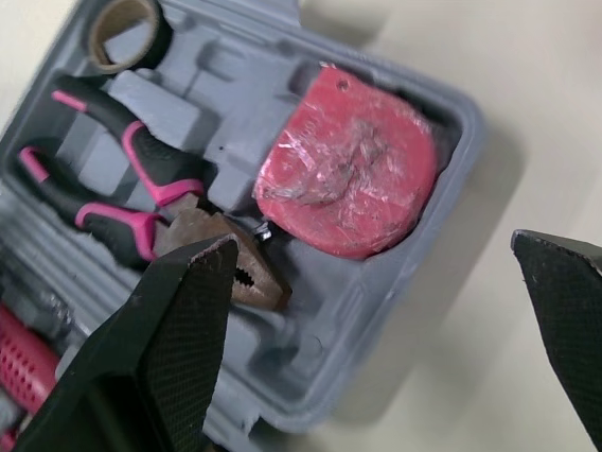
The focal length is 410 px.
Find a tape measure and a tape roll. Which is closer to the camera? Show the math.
Tape measure: pixel (348, 161), depth: about 12.8 cm
Tape roll: pixel (122, 31), depth: about 19.7 cm
Compare the depths: 12.8 < 19.7
Closer to the camera: tape measure
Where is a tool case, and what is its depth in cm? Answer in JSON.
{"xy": [339, 350], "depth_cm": 12.5}
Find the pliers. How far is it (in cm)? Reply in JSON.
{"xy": [145, 156], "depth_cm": 16.6}
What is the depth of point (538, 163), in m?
0.123
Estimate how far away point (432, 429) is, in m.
0.122
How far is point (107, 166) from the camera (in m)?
0.181
